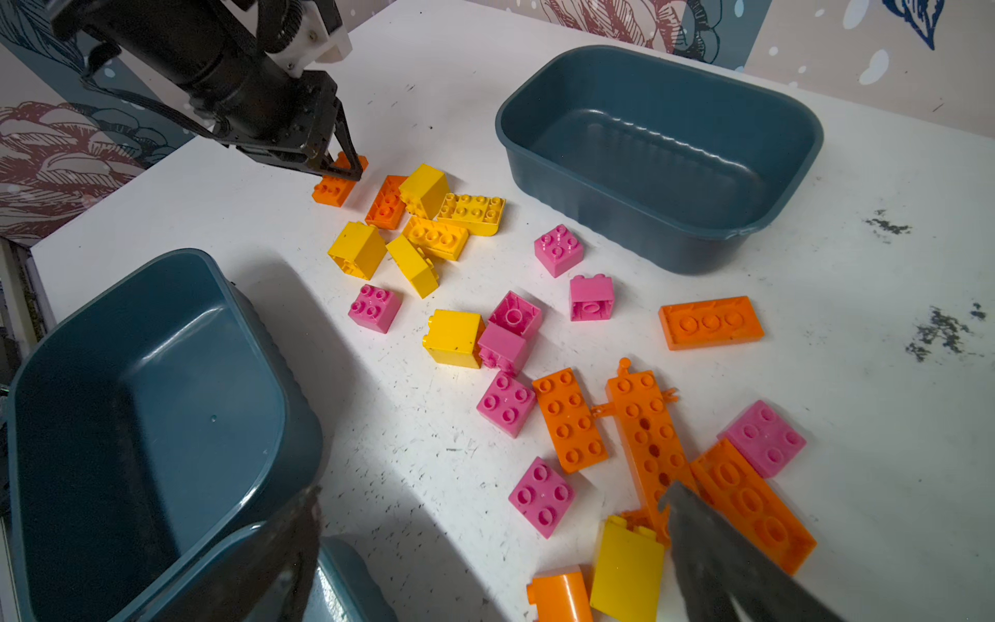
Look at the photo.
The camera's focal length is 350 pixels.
[request] Suppose the image is cut down the middle and the two halves trade places. Would the orange brick located at <713, 322> then sit in the right-hand half?
[reply] no
[request] If the orange brick located at <713, 322> tows the pink square lego located at <540, 497> behind it, which way is the pair heading in the image, right or left?
[reply] right
[request] With a dark bar growing down from the image's top, would the pink square lego located at <540, 497> stay uncovered longer than the orange brick located at <713, 322>?
[reply] yes
